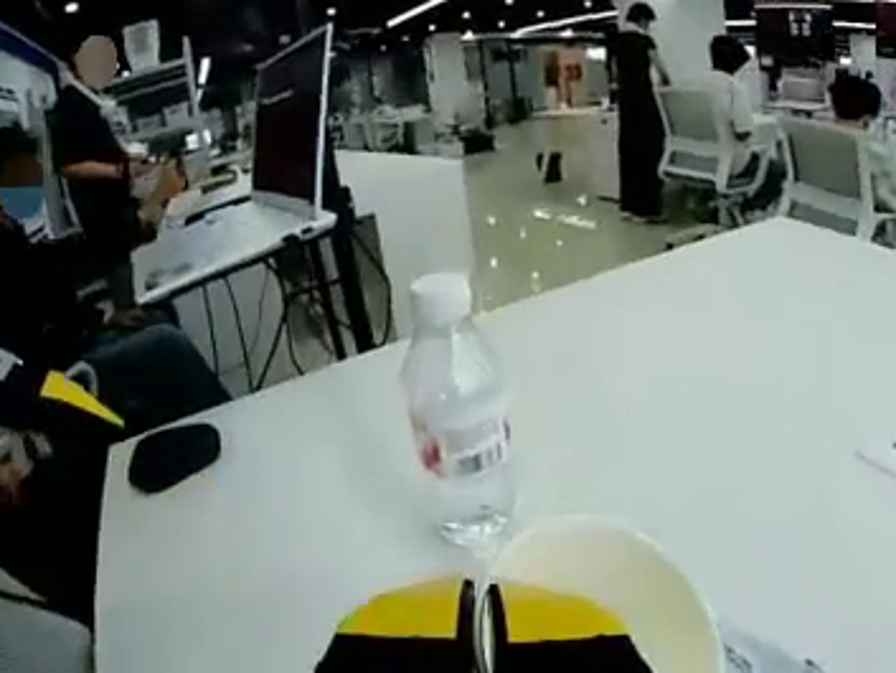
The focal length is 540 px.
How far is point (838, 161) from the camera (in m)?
1.698
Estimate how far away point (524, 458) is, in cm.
42.0
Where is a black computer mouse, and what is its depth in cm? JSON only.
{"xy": [168, 455], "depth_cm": 43.0}
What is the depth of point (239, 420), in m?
0.513
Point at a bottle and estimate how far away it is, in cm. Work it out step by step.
Location: (450, 372)
Opposite edges: (409, 418), (506, 399)
Size in the image = sqrt((506 - 409)**2 + (418 - 399)**2) = 99 px
Actual size ~ 5.6 cm
Distance = focal length * actual size / size in the image = 540 * 5.6 / 99 = 30.5 cm
